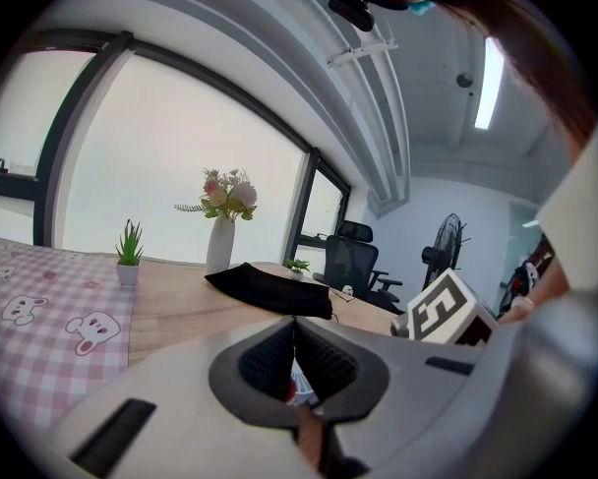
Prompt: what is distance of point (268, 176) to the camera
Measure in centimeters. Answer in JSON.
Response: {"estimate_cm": 111.6}

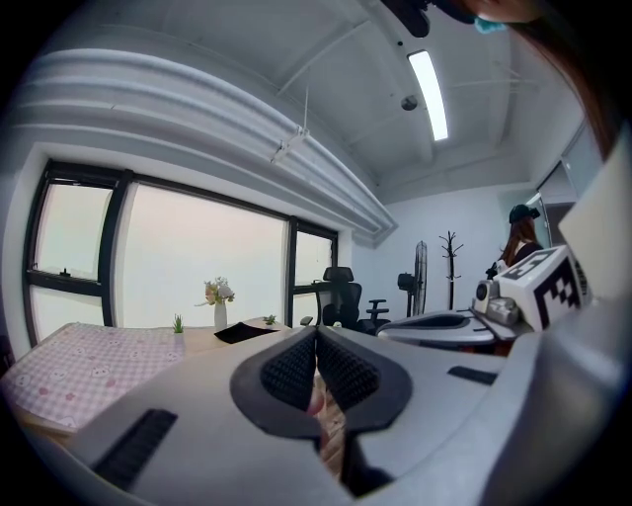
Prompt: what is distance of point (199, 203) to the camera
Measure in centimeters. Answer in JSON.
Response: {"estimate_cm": 111.7}

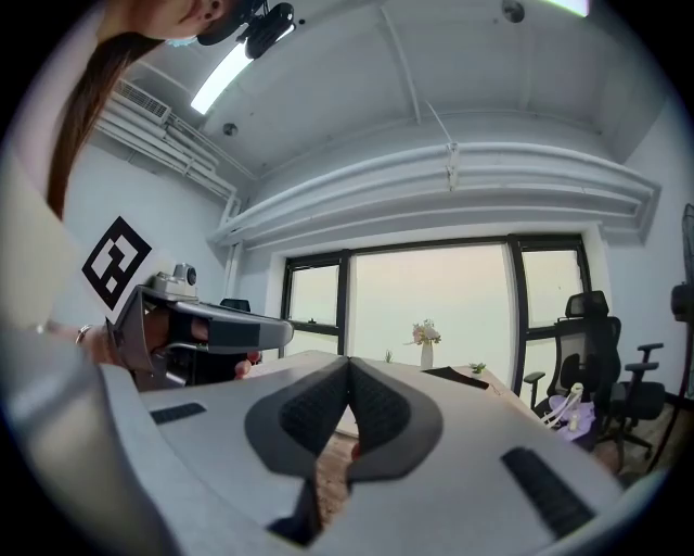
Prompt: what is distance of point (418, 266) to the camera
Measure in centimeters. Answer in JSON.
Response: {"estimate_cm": 157.1}

